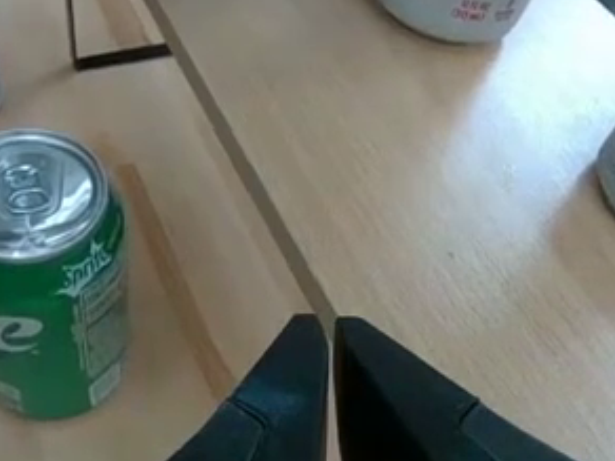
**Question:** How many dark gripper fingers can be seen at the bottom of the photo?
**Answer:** Two

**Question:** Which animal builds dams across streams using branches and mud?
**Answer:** The beaver

**Question:** How far away does the point at (594, 310) sit from the point where this was shot?
**Answer:** 8.1 inches

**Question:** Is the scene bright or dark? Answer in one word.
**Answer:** Bright

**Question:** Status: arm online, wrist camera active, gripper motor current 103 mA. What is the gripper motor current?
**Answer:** The gripper motor current is 103 mA.

**Question:** Are the camera and the green Sprite can at (32, 272) more than 20 inches apart? Return a boolean.
**Answer:** False

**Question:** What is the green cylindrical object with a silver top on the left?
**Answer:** A Sprite can

